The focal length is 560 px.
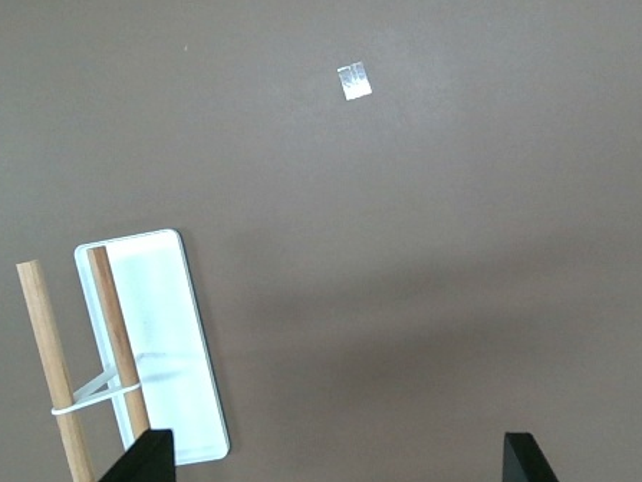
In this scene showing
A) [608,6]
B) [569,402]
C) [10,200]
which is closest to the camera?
[608,6]

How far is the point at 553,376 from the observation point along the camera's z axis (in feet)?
1.713

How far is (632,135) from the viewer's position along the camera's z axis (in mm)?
481

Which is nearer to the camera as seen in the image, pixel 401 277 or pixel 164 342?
pixel 401 277

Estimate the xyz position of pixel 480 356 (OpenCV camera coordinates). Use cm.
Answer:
(15.5, 11.2, 52.9)

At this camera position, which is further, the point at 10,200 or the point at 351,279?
the point at 10,200

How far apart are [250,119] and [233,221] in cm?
9.8

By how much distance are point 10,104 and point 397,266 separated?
400 mm

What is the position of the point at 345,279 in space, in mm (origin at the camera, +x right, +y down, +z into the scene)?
(24, 37, 536)

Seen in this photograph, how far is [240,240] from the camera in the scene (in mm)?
545

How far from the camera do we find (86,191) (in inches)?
22.02

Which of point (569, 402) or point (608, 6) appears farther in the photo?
point (569, 402)

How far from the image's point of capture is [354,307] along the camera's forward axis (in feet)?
1.769

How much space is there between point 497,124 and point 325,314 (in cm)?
24.3

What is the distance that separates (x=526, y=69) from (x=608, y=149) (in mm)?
106

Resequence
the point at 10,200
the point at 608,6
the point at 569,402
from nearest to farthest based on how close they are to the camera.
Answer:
the point at 608,6 < the point at 569,402 < the point at 10,200

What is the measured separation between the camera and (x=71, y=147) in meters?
0.555

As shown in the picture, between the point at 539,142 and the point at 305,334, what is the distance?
0.944 feet

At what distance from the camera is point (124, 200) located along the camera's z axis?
0.555 m

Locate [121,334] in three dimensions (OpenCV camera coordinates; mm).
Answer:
(-160, 76, 467)

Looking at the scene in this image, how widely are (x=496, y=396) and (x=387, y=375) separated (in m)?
0.109

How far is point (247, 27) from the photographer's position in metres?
0.516

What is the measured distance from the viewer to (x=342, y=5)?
1.645 ft
